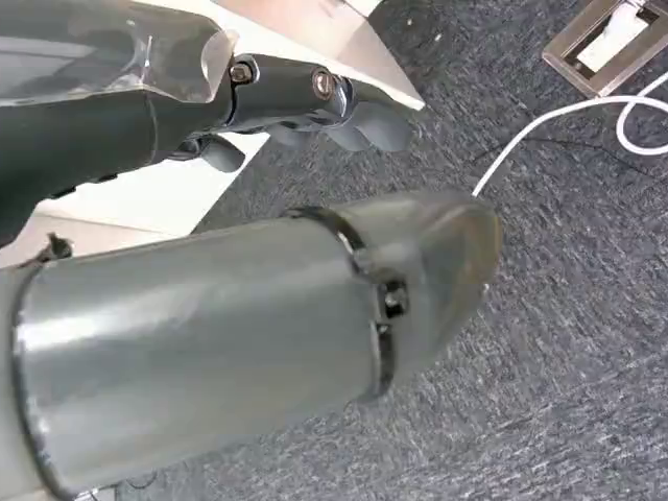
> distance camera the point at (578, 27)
25.2 inches or so.
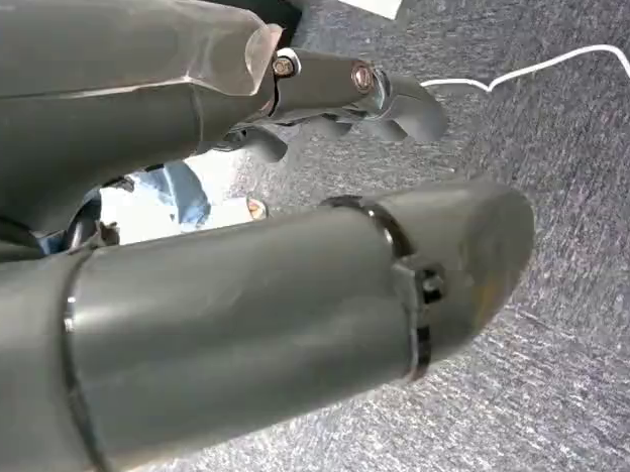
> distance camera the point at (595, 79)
24.7 inches or so.
